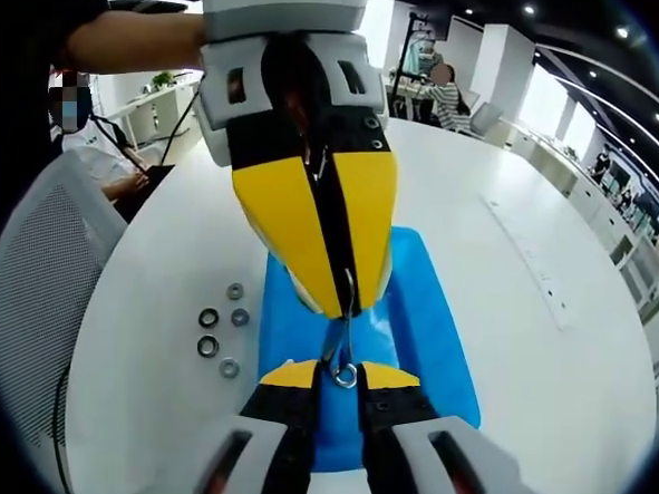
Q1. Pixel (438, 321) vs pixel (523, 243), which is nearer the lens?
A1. Pixel (438, 321)

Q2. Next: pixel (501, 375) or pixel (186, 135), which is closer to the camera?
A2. Pixel (501, 375)

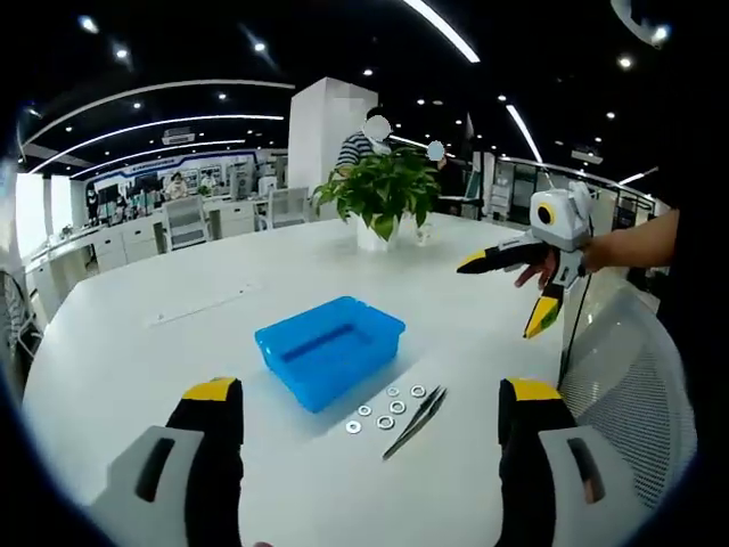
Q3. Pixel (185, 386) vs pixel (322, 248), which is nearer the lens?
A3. Pixel (185, 386)

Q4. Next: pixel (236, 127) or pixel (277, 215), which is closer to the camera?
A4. Pixel (277, 215)

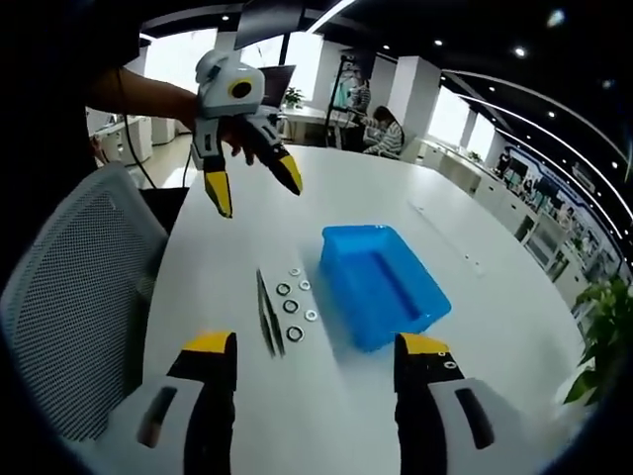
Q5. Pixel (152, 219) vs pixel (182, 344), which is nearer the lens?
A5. Pixel (182, 344)

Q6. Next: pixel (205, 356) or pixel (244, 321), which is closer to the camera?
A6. Pixel (205, 356)

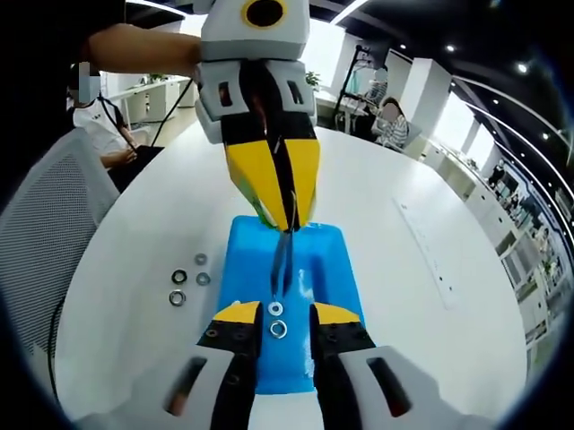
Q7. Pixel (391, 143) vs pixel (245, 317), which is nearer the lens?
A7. Pixel (245, 317)

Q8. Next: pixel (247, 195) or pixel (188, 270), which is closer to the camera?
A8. Pixel (247, 195)

